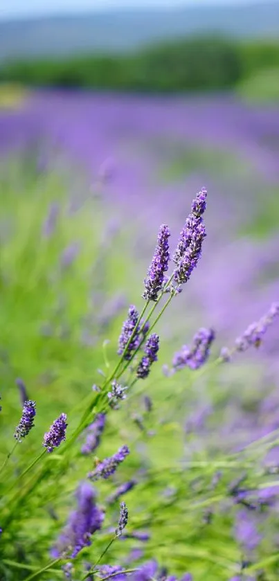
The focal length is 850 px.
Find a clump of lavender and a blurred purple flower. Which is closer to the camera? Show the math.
Clump of lavender: pixel (190, 240), depth ≈ 61.4 cm
Blurred purple flower: pixel (79, 524), depth ≈ 53.5 cm
Compare the depths: 53.5 < 61.4
Closer: blurred purple flower
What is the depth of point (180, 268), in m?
0.619
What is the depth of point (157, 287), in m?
0.621
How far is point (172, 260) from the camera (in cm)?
63.5
